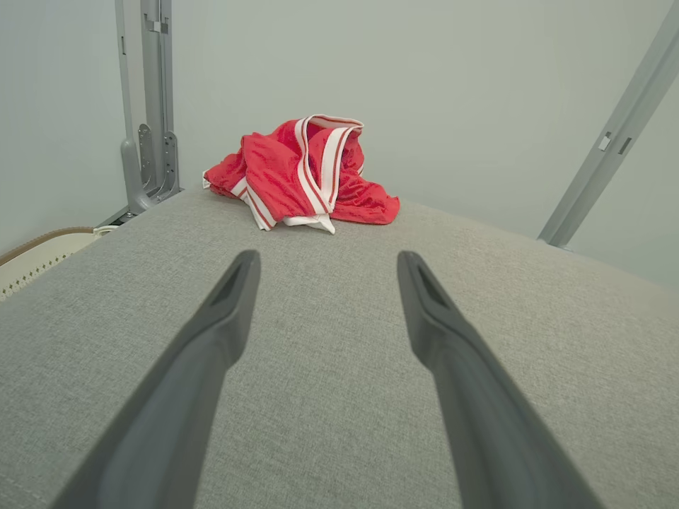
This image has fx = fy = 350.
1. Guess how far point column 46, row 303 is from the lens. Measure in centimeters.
Its depth is about 23.6 cm.
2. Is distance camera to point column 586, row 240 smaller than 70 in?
Yes
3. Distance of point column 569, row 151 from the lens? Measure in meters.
Looks like 0.693 m.
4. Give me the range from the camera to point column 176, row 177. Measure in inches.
It's roughly 34.8 in from the lens.
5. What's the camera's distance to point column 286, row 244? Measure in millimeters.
Depth: 340 mm.
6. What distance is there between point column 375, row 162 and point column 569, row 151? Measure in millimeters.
385 mm or so.
